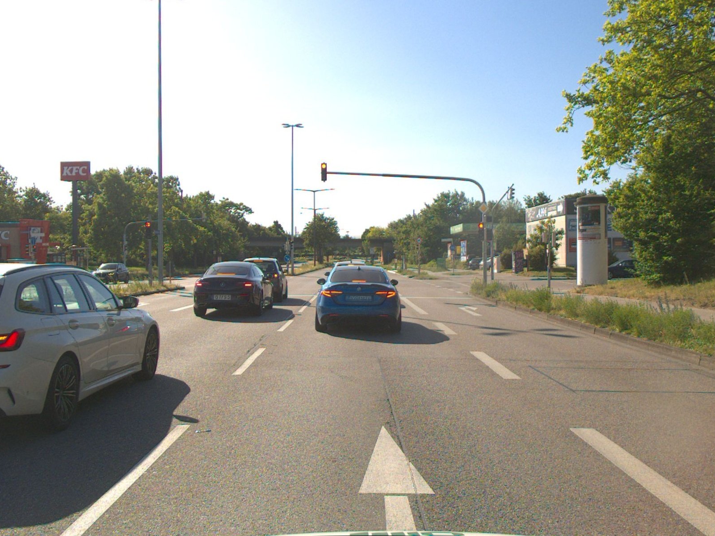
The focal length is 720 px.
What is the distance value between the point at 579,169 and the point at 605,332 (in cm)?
1088

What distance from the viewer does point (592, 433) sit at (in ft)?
21.7

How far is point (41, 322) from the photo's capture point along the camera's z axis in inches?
248

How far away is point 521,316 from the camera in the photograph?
69.5 feet

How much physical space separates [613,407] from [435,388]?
6.91 ft

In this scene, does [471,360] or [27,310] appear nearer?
[27,310]

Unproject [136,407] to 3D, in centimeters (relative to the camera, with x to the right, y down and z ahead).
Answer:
(-232, 139, 763)

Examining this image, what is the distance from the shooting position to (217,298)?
19254 millimetres

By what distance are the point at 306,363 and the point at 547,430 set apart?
490cm

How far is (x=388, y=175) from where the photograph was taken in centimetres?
3539

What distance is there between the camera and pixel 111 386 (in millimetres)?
8443

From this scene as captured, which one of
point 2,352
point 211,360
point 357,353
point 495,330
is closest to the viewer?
point 2,352

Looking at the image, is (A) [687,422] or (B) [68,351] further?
(A) [687,422]

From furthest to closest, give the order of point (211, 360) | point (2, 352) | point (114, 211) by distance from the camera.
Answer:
1. point (114, 211)
2. point (211, 360)
3. point (2, 352)

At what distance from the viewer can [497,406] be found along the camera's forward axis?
7777 millimetres

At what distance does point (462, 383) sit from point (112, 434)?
14.7 feet

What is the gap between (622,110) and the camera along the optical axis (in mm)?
21460

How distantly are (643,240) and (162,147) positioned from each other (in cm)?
2318

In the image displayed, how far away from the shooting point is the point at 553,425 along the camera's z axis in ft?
22.9

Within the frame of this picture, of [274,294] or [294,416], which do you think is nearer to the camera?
[294,416]

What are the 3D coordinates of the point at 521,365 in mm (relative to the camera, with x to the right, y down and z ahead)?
(2538, 1432, 11140)

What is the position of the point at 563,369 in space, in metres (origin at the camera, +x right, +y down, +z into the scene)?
(3.07, 1.44, 10.70)

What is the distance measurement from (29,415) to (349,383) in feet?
13.7
